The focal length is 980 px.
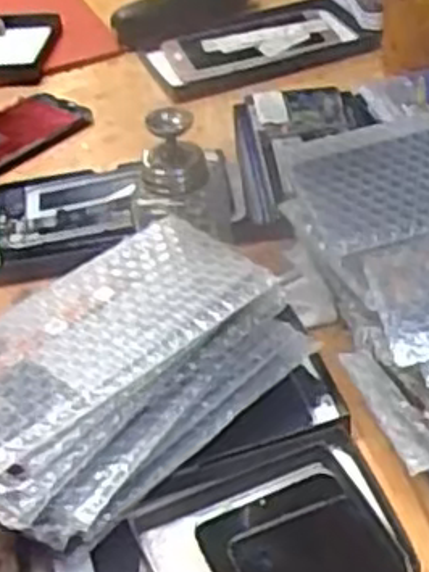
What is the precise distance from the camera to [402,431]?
47.4 centimetres

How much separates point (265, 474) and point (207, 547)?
5.4 cm

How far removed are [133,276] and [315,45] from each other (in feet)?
1.45

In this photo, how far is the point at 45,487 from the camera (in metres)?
0.42

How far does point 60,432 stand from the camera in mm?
436

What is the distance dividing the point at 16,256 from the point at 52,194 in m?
0.06

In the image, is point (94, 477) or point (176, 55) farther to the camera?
point (176, 55)

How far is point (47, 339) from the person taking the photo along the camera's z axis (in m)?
0.47

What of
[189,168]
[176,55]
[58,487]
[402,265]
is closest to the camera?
[58,487]

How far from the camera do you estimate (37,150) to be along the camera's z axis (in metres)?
0.76

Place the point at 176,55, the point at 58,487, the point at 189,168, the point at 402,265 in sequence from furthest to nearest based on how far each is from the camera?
the point at 176,55, the point at 189,168, the point at 402,265, the point at 58,487

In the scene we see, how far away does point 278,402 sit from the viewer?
53.1 centimetres

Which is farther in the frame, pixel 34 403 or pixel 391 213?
pixel 391 213

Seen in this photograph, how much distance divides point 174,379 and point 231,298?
49 mm

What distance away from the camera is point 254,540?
17.19 inches

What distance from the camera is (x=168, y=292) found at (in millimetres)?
492

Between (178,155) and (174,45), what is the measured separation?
0.33 m

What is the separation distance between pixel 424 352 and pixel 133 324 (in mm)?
141

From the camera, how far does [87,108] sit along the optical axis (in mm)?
819

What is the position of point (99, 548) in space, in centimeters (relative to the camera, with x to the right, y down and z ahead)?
(-5.4, 12.3, 45.8)

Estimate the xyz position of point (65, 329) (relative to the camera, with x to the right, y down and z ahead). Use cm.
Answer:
(-7.1, 2.1, 47.7)

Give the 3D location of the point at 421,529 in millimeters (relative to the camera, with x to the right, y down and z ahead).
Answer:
(102, 120, 470)

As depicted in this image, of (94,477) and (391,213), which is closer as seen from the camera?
(94,477)
